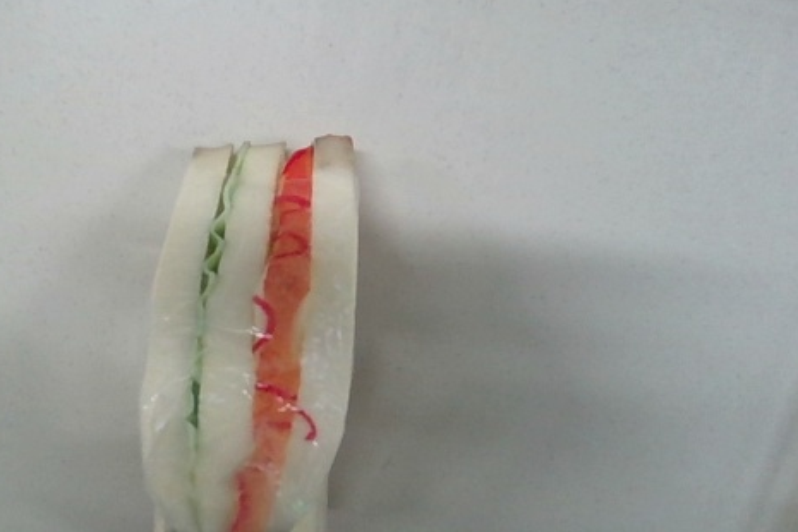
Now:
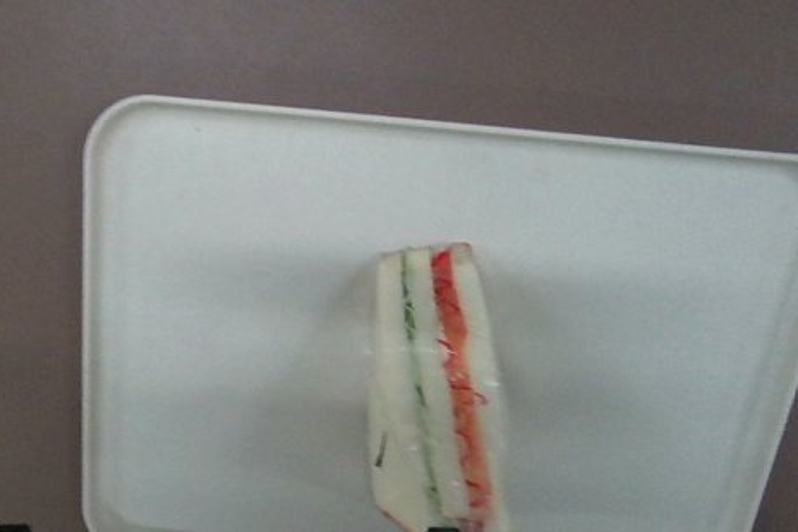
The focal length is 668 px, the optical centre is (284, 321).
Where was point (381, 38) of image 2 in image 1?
out of view
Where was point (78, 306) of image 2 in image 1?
out of view
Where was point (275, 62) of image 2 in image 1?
out of view
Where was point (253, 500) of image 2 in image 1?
[19, 530]
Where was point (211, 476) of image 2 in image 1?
out of view
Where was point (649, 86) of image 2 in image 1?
out of view
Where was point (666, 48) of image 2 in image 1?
out of view
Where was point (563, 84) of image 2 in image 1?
out of view
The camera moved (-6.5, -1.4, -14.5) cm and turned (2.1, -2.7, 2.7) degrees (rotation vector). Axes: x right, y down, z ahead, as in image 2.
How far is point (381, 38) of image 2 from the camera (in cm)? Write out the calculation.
Same point in image 1: out of view, so can't triangulate
Depth ≈ 32.4 cm
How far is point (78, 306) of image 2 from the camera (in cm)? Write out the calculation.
Same point in image 1: out of view, so can't triangulate
Depth ≈ 37.1 cm
